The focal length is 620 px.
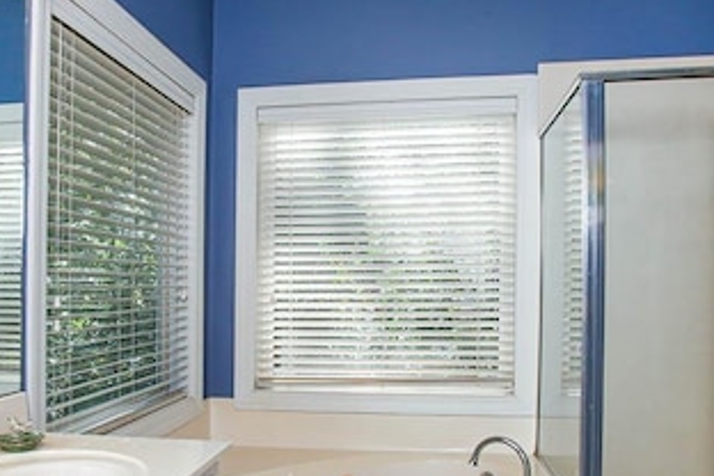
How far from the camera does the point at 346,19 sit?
2849mm

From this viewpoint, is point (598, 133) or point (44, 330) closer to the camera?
point (44, 330)

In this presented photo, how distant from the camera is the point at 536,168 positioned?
275 cm

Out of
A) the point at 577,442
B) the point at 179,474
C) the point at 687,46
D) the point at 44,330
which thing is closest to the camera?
the point at 179,474

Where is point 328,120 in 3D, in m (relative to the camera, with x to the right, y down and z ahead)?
(-0.14, -0.52, 2.83)

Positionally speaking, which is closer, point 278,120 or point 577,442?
point 577,442

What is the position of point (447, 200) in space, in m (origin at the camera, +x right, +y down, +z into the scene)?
(0.39, -0.16, 2.79)

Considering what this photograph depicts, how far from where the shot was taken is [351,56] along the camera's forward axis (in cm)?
283

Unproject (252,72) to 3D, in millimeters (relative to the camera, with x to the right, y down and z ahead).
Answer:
(-486, -748, 2879)

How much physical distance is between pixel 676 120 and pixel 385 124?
1.16m

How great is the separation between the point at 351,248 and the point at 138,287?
3.16 ft

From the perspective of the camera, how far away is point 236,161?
284cm

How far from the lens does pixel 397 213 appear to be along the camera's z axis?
2.79 metres

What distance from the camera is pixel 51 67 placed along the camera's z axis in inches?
65.0

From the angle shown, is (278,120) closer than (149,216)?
No

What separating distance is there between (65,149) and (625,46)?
227 cm

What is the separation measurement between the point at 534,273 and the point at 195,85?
5.43ft

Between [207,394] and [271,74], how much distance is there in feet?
4.87

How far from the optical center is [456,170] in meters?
2.79

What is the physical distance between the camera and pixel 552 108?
2.74 meters

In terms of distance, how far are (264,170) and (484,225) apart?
39.8 inches

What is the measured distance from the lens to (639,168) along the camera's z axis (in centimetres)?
258

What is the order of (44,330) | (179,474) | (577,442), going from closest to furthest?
(179,474) < (44,330) < (577,442)
